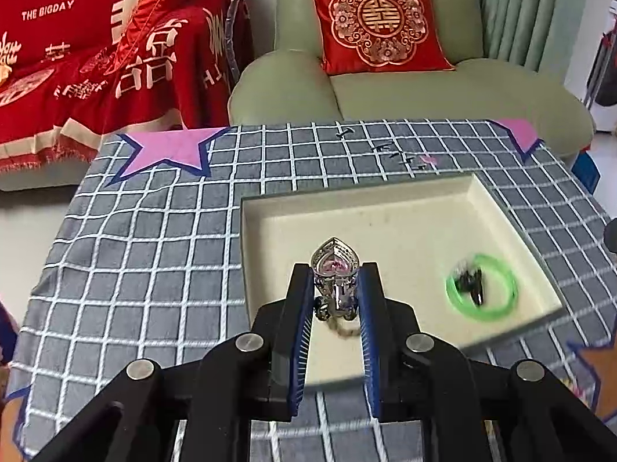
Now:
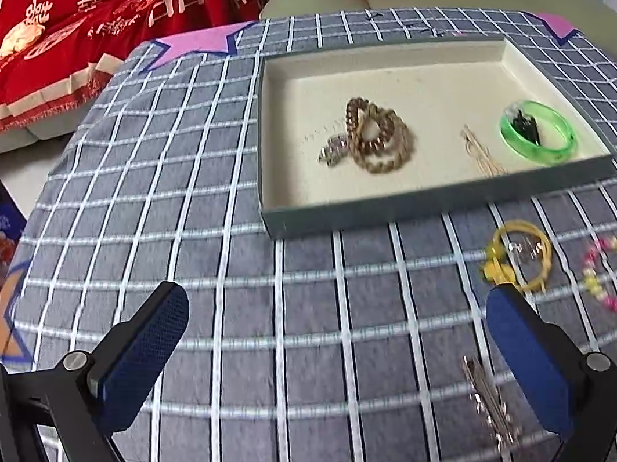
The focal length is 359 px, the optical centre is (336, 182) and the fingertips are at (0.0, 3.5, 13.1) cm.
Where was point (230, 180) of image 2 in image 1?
[218, 335]
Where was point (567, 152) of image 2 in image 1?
[508, 312]
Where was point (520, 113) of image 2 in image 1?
[467, 270]
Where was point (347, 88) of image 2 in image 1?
[321, 227]
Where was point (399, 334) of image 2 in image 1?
out of view
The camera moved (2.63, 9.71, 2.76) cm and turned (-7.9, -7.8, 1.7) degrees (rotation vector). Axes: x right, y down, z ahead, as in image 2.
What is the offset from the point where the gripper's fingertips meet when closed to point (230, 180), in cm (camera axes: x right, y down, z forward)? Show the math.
Same point in image 1: (218, 335)
Lens distortion: too large to triangulate
Depth by eye ≈ 28.4 cm
Right of the camera ≈ -8.7 cm
Down from the camera ≈ -0.2 cm
Offset = (right, down, depth) - fingertips = (-8.7, -0.2, 28.4) - (0.0, 3.5, 13.1) = (-8.7, -3.7, 15.3) cm
Is that point where the fingertips would close? no
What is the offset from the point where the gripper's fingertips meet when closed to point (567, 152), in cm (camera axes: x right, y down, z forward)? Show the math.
Same point in image 1: (508, 312)
Lens distortion: too large to triangulate
Depth by eye ≈ 27.0 cm
Right of the camera ≈ 20.5 cm
Down from the camera ≈ -2.6 cm
Offset = (right, down, depth) - fingertips = (20.5, -2.6, 27.0) - (0.0, 3.5, 13.1) = (20.5, -6.1, 13.9) cm
Is that point where the fingertips would close? no
